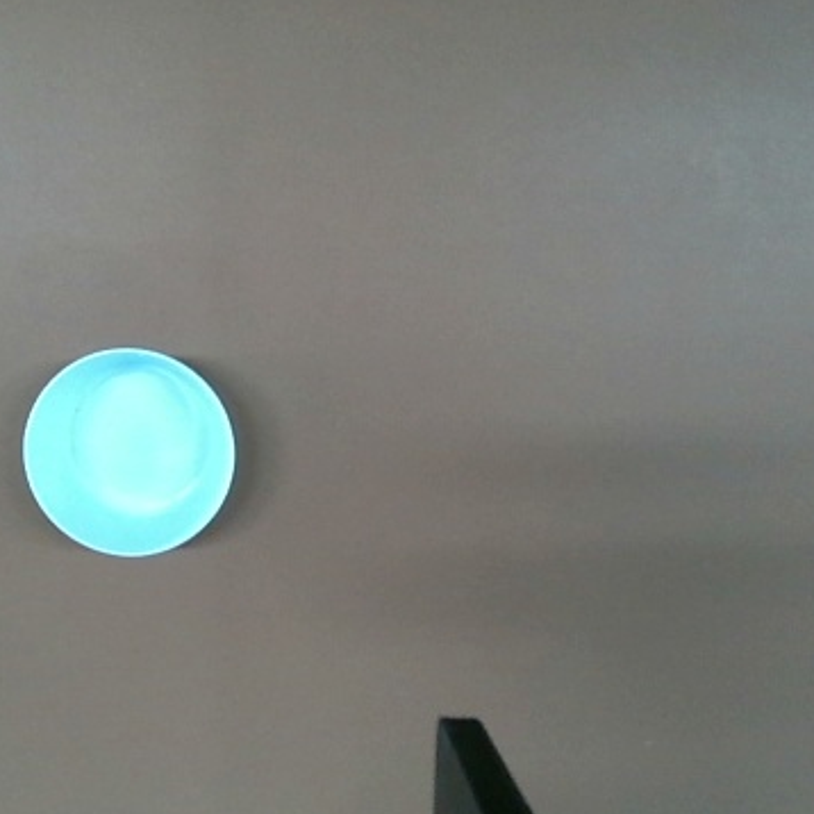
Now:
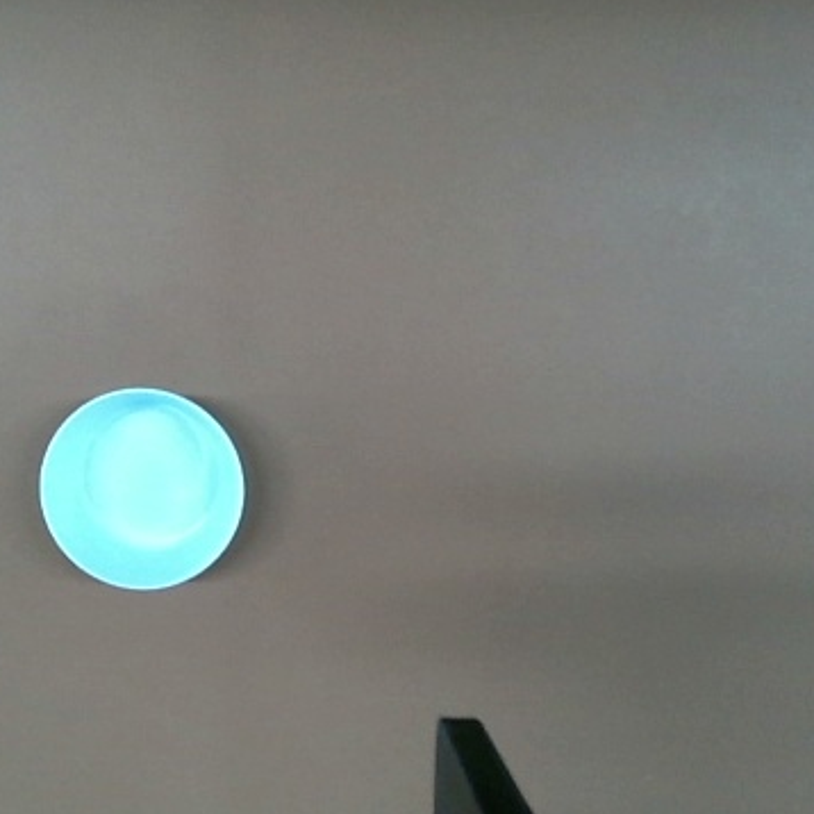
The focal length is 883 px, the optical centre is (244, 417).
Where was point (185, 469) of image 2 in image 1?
[174, 433]
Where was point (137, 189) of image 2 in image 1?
[121, 141]
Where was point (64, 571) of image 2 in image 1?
[51, 538]
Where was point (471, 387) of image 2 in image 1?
[470, 346]
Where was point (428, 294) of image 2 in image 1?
[425, 249]
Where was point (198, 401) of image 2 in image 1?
[187, 361]
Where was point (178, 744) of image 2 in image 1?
[170, 714]
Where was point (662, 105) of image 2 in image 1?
[670, 49]
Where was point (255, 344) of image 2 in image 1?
[246, 302]
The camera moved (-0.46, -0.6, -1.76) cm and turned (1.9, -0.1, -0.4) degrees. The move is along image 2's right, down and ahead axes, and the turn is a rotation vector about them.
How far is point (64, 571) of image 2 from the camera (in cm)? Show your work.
Match in image 1: (51, 538)
Lens distortion: small
Corrected for the turn = (51, 538) rotated by (-1.9, 0.1, 0.4) degrees = (51, 567)
Disparity in x = 51 - 64 = -13 px
Pixels from centre = 51 - 244 = -193 px
Depth = (focal length × move right - pixels from centre × move ahead) / disparity = (883 × (-0.46) - (-193) × (-1.76)) / (-13) = (-406.18 - 339.68) / (-13) = -745.86 / (-13) = 57.4 cm
